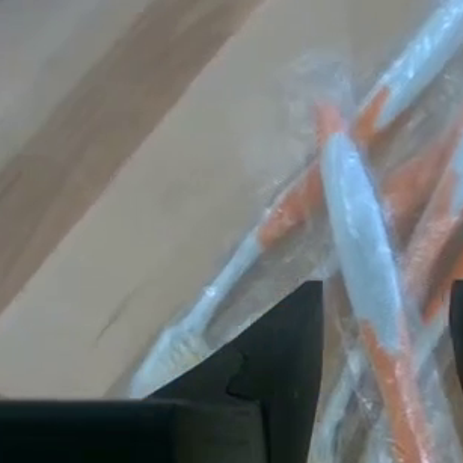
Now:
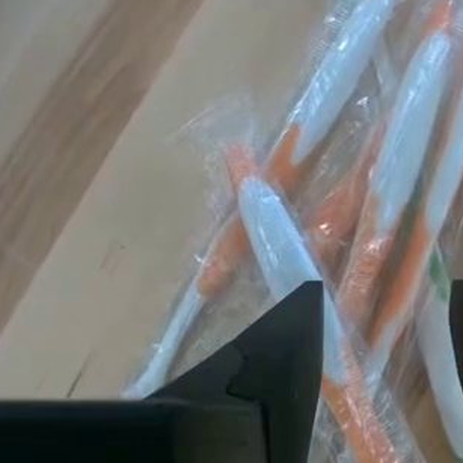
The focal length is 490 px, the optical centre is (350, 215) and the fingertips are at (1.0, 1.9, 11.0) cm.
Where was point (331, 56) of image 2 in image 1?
[433, 23]
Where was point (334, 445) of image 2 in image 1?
[372, 414]
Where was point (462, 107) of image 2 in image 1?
out of view
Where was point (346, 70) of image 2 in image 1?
[446, 39]
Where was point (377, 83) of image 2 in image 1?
out of view
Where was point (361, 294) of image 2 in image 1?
[422, 270]
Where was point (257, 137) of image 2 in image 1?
[349, 94]
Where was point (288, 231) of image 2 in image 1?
[365, 193]
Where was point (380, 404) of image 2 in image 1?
[425, 381]
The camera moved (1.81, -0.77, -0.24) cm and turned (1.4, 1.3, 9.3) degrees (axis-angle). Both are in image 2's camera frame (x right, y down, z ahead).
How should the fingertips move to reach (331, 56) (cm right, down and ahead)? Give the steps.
Match in image 1: (433, 23)
Lens distortion: small
With the camera's turn undone = (433, 23) rotated by (-1.4, -1.3, -9.3) degrees = (390, 27)
Disparity in x = 390 - 331 = 59 px
Pixels from centre = 390 - 350 = 40 px
Depth = (focal length × move right - pixels from centre × move ahead) / disparity = (490 × 1.81 - 40 × (-0.24)) / 59 = (886.9 - (-9.6)) / 59 = 896.5 / 59 = 15.2 cm
Right of the camera = (x - centre x) × depth / focal length = (331 - 350) × 15.2 / 490 = -0.6 cm
Down from the camera = (y - centre y) × depth / focal length = (56 - 215) × 15.2 / 490 = -4.9 cm
Offset = (right, down, depth) - fingertips = (-0.6, -4.9, 15.2) - (1.0, 1.9, 11.0) = (-1.6, -6.8, 4.2) cm
Would the fingertips close on that exact spot? no
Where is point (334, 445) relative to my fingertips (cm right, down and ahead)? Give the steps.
Match in image 1: (372, 414)
Lens distortion: small
With the camera's turn undone = (372, 414) rotated by (-1.4, -1.3, -9.3) degrees = (394, 422)
Disparity in x = 394 - 334 = 60 px
Pixels from centre = 394 - 350 = 44 px
Depth = (focal length × move right - pixels from centre × move ahead) / disparity = (490 × 1.81 - 44 × (-0.24)) / 60 = (886.9 - (-10.56)) / 60 = 897.46 / 60 = 15.0 cm
Right of the camera = (x - centre x) × depth / focal length = (334 - 350) × 15.0 / 490 = -0.5 cm
Down from the camera = (y - centre y) × depth / focal length = (445 - 215) × 15.0 / 490 = 7.0 cm
Offset = (right, down, depth) - fingertips = (-0.5, 7.0, 15.0) - (1.0, 1.9, 11.0) = (-1.5, 5.1, 4.0) cm
Would the fingertips close on that exact spot? no
